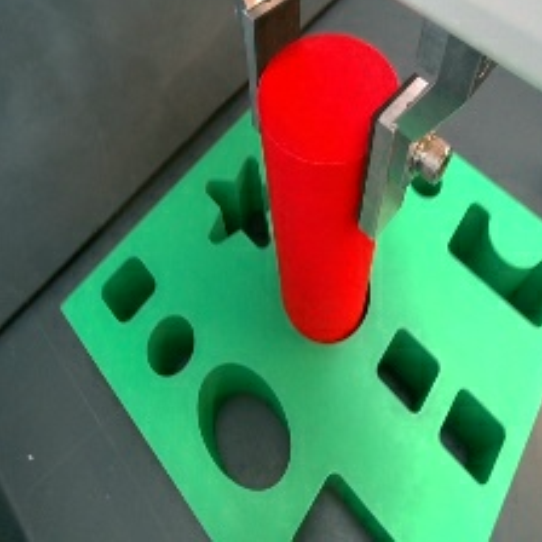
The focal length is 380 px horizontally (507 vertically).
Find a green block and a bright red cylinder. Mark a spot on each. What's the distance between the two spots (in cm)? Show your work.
Green block: pixel (422, 419), depth ≈ 19.5 cm
Bright red cylinder: pixel (318, 100), depth ≈ 13.3 cm
Difference in the image plane ≈ 12.1 cm
Depth difference = 19.5 - 13.3 = 6.2 cm
Total distance = √(difference in the image plane² + depth difference²) = √(12.1² + 6.2²) = 13.6 cm
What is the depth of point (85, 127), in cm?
28.3
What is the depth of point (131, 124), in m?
0.303
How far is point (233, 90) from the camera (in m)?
0.354
